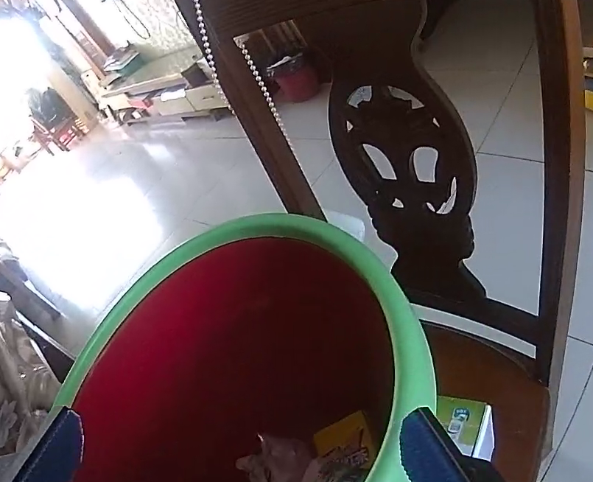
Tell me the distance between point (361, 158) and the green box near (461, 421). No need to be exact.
30 cm
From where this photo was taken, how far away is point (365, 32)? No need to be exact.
40 cm
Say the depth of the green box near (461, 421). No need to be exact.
41 cm
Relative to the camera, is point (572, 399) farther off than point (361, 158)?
yes
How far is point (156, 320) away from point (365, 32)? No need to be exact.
32 cm
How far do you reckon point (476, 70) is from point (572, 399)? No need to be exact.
155 cm
